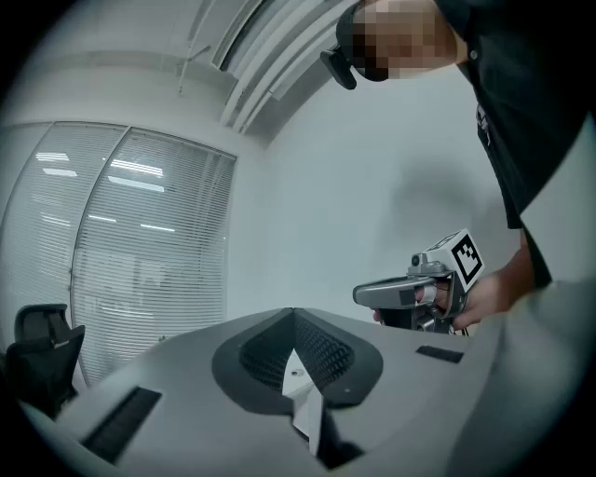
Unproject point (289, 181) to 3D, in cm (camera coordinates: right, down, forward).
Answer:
(-6.5, -43.0, 100.8)

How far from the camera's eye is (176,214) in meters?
0.810

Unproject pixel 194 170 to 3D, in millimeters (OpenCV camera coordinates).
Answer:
(-863, -572, 947)

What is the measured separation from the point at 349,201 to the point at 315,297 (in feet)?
1.640

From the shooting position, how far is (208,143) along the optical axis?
1.035 meters

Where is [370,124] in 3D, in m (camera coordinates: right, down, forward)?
(0.373, -0.589, 0.558)

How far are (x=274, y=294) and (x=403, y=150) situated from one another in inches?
42.70

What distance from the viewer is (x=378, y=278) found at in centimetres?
47.4

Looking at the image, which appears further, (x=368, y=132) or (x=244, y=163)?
(x=244, y=163)

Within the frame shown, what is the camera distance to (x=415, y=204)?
1.325ft

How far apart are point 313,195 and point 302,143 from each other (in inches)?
19.87

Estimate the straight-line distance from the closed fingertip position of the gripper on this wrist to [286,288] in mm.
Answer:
790

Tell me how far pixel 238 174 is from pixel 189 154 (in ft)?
1.607

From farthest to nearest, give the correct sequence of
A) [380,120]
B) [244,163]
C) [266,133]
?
[266,133] > [244,163] > [380,120]

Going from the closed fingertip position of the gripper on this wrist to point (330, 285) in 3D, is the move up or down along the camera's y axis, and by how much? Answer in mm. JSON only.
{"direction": "down", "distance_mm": 167}

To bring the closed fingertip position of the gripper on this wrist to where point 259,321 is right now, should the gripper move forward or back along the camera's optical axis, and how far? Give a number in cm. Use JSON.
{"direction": "back", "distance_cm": 3.1}

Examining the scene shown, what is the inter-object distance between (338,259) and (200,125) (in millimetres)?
1747

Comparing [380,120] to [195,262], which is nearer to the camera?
[380,120]

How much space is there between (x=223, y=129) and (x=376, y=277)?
1852 mm

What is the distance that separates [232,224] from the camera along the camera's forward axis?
1073 millimetres

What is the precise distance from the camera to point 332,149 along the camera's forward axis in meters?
0.730

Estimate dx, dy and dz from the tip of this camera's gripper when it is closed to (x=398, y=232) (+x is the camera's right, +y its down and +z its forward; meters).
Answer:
(0.354, -0.075, 0.334)

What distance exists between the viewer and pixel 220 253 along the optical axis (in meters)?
0.967

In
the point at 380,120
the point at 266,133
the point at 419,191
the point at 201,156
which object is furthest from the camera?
the point at 266,133

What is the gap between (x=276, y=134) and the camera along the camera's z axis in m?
1.647

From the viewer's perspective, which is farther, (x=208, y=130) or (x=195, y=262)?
(x=208, y=130)

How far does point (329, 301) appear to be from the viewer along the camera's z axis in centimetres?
61.7
